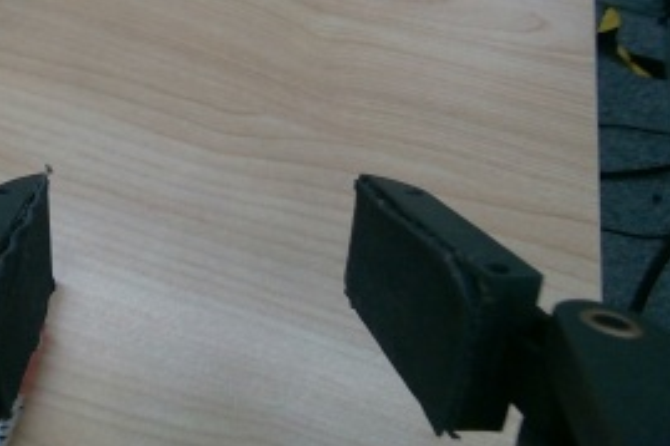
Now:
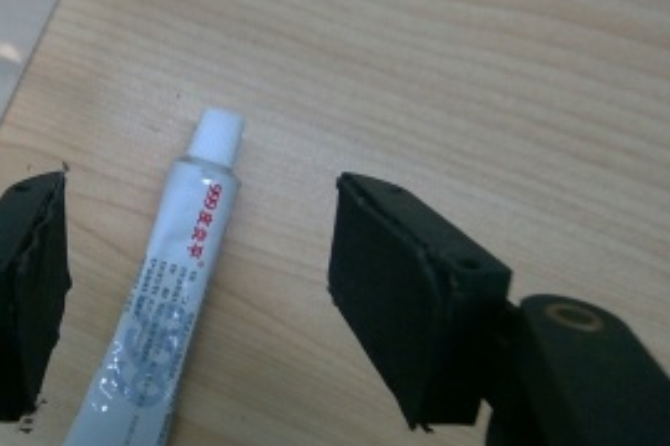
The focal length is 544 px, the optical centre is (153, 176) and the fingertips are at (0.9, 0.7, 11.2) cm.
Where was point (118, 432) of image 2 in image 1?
out of view
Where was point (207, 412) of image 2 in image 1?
out of view
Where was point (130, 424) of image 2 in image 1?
out of view
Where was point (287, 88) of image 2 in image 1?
[106, 236]
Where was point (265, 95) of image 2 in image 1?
[84, 244]
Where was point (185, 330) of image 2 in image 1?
out of view
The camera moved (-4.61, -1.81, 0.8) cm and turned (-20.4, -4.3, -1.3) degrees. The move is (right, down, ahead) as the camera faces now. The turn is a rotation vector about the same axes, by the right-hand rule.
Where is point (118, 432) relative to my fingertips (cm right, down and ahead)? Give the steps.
Same point in image 1: out of view, so can't triangulate
Depth by eye ≈ 15.6 cm
Right of the camera = (x - centre x) × depth / focal length = (118 - 153) × 15.6 / 544 = -1.0 cm
Down from the camera = (y - centre y) × depth / focal length = (432 - 176) × 15.6 / 544 = 7.3 cm
Offset = (right, down, depth) - fingertips = (-1.0, 7.3, 15.6) - (0.9, 0.7, 11.2) = (-1.9, 6.6, 4.4) cm
Between the fingers? no
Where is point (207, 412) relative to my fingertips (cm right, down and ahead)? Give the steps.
Same point in image 1: out of view, so can't triangulate
Depth by eye ≈ 16.8 cm
Right of the camera = (x - centre x) × depth / focal length = (207 - 153) × 16.8 / 544 = 1.7 cm
Down from the camera = (y - centre y) × depth / focal length = (412 - 176) × 16.8 / 544 = 7.3 cm
Offset = (right, down, depth) - fingertips = (1.7, 7.3, 16.8) - (0.9, 0.7, 11.2) = (0.8, 6.6, 5.6) cm
Between the fingers? no
